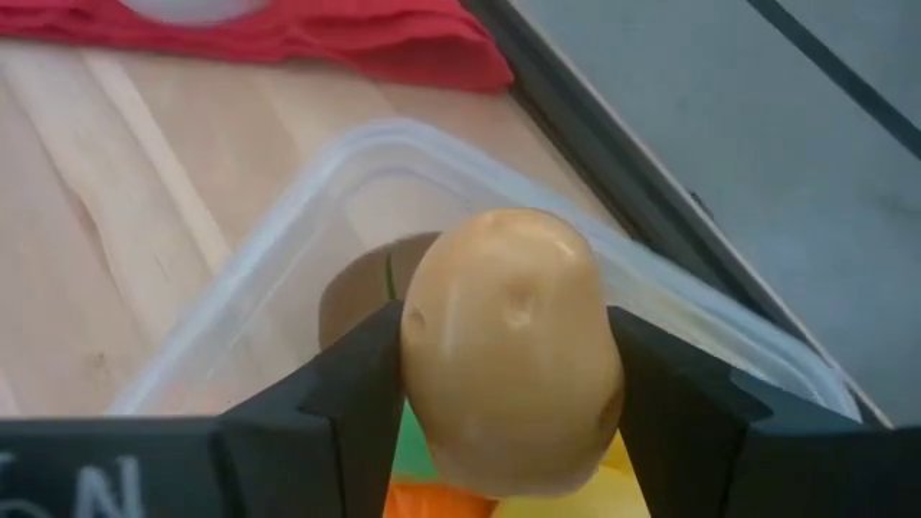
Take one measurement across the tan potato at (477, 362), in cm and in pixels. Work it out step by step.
Real span ≈ 3.9 cm
Endpoints: (405, 380), (610, 332)
Apparent span = √((610 - 405)² + (380 - 332)²) = 211 px
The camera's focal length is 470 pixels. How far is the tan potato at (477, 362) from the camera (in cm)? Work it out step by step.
Depth = focal length × real span / apparent span = 470 × 3.9 / 211 = 8.7 cm
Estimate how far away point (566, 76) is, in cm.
21.4
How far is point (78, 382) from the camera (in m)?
0.18
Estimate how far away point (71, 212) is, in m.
0.20
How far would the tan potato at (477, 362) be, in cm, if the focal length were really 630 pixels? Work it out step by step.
Depth = focal length × real span / apparent span = 630 × 3.9 / 211 = 11.6 cm
